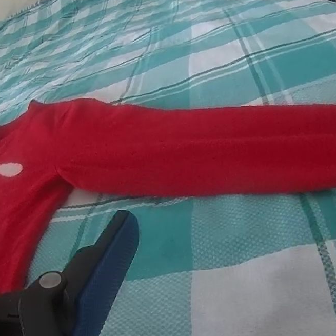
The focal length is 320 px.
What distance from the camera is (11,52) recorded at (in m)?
1.375

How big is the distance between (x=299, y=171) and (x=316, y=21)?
27.3 centimetres

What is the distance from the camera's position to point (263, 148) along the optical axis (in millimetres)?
236

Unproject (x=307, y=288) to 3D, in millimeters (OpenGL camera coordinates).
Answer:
(70, -66, -146)

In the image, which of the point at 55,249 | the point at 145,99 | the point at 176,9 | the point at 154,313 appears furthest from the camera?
the point at 176,9

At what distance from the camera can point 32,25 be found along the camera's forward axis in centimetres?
142.9

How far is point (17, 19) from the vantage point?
1.494 meters

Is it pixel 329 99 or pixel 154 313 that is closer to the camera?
pixel 154 313

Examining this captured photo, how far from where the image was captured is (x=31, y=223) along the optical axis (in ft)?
0.881

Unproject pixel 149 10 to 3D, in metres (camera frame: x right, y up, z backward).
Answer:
(-0.083, 0.547, -1.026)

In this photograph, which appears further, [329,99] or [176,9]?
[176,9]

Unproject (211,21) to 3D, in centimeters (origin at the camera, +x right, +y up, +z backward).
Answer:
(7.5, 27.4, -54.8)

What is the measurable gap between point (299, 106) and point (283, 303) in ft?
0.564

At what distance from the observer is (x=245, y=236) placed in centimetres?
18.9

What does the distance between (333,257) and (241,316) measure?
6.0cm

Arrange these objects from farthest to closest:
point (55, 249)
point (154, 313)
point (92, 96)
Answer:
point (92, 96)
point (55, 249)
point (154, 313)

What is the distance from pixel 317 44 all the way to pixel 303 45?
0.057 ft

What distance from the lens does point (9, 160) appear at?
0.408 metres

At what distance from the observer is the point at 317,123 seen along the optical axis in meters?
0.230

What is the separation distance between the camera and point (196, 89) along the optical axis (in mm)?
357

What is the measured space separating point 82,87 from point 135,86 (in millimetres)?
133

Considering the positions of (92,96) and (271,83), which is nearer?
(271,83)

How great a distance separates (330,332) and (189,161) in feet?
0.571
